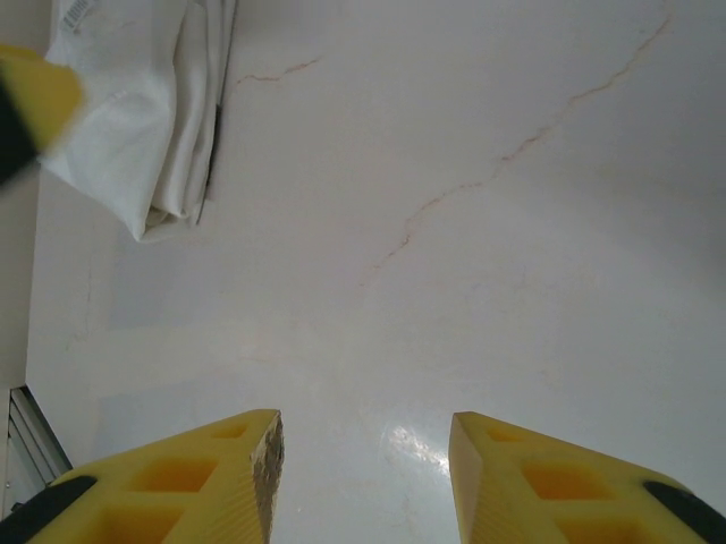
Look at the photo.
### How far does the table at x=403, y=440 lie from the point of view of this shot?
0.190 metres

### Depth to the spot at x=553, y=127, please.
0.149 metres

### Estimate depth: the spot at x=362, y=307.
0.204 metres

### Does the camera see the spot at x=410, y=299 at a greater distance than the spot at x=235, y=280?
No

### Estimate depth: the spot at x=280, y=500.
0.245 metres

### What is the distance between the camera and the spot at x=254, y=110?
0.256 metres

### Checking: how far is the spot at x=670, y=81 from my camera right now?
0.127 metres

